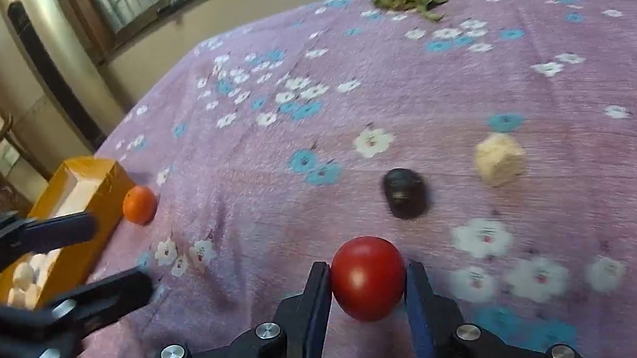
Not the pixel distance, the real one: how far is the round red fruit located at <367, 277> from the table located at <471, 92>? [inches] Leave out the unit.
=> 6.8
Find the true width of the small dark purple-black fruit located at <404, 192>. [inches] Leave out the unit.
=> 0.9
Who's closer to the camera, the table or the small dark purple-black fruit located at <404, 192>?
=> small dark purple-black fruit
